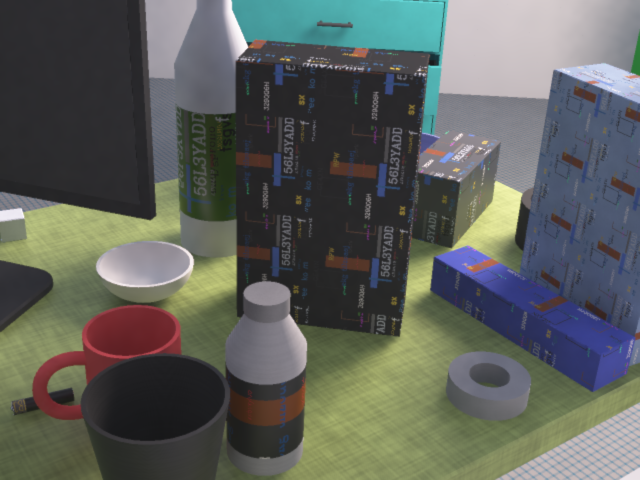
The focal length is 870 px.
Say the depth of the spot at (618, 270). Report lengths in cm.
71.2 cm
Say the depth of the box seen at (453, 186). Report lengths in cm.
87.2 cm
Say the depth of the bowl seen at (145, 270). Report lengths in cm.
82.2 cm
Say the depth of the battery seen at (31, 406). Report lengths in cm.
63.7 cm
Say the depth of the spot at (364, 469). Report lengths in cm.
60.1 cm
Say the depth of the spot at (329, 450). Report lengths in cm.
61.7 cm
I want to know how far the spot at (500, 189) is from the camera. Report lengths in cm.
104.4 cm
